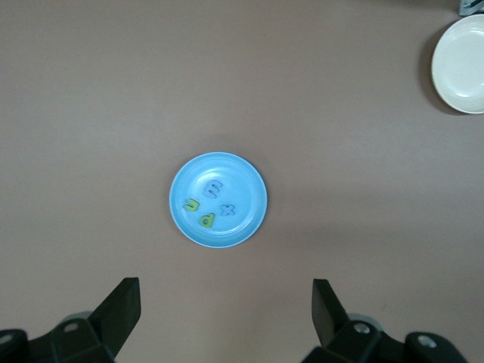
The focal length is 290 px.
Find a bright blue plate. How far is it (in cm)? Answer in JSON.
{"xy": [254, 183], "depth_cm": 61.4}
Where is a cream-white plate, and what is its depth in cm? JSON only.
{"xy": [461, 65], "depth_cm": 61.7}
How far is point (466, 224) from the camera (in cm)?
65.9
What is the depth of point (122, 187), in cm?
61.7
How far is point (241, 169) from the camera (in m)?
0.61
